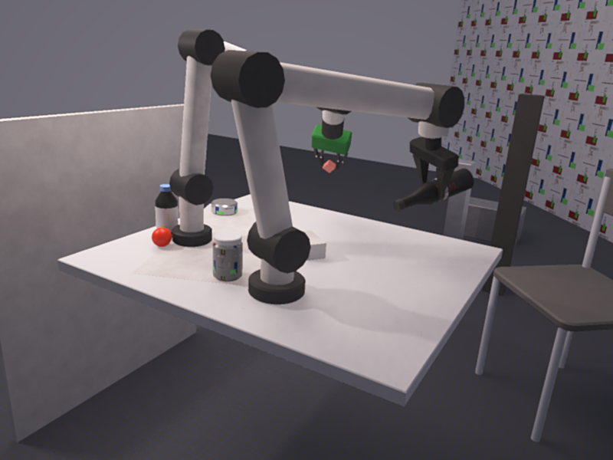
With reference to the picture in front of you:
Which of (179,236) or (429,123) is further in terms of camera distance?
(179,236)

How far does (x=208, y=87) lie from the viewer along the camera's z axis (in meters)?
1.27

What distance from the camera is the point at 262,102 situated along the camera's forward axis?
91.1 cm

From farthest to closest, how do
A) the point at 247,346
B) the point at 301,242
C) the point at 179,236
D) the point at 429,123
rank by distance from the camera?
the point at 247,346 > the point at 179,236 > the point at 429,123 > the point at 301,242

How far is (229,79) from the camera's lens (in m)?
0.89

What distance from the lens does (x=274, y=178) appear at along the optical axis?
99.6 cm

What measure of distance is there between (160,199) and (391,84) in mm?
682

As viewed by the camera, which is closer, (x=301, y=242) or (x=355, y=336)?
(x=355, y=336)

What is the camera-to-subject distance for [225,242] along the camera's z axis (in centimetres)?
113.7

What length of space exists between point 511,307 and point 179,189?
79.05 inches

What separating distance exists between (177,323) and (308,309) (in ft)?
4.03

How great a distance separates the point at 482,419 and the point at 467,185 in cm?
93.4

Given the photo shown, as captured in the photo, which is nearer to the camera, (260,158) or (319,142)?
(260,158)

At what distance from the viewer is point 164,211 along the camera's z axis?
138.9 cm

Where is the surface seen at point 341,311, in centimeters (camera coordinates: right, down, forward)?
(7.3, 17.0, 106.8)

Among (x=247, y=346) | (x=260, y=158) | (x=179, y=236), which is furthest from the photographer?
(x=247, y=346)

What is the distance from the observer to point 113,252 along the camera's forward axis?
4.253 feet

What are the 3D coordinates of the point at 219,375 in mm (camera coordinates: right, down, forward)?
(-337, 562, 1985)

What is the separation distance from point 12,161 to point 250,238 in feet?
2.54

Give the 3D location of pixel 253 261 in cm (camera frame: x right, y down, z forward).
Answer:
(-13.4, 8.0, 128.9)

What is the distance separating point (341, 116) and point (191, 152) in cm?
44.0

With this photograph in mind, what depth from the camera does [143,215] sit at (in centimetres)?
185.4

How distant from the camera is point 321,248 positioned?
1.32 m
